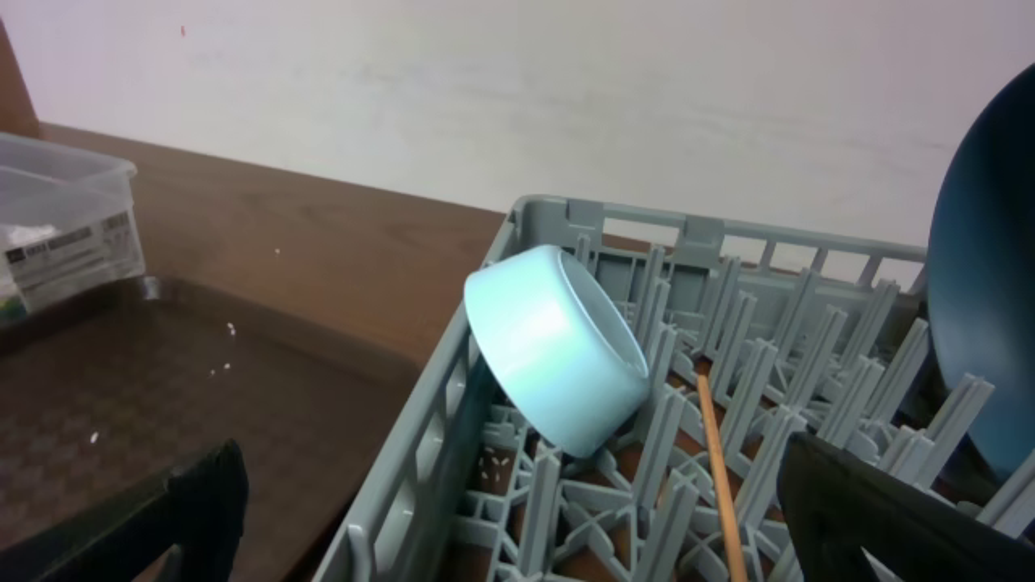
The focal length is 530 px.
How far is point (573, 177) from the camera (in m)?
0.608
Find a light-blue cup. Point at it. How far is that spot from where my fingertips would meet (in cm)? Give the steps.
Where the fingertips would meet: at (511, 481), depth ≈ 9.5 cm
Light-blue cup: at (561, 353), depth ≈ 23.8 cm
Forward = object depth - fingertip depth = 23.8 - 9.5 = 14.3 cm
Right of the fingertips ≈ 2.3 cm
Down from the fingertips ≈ -0.5 cm
Straight-line distance = sqrt(forward^2 + right^2 + down^2) = sqrt(14.3^2 + 2.3^2 + (-0.5)^2) = 14.5 cm
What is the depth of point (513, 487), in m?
0.279
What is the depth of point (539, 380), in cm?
23.7
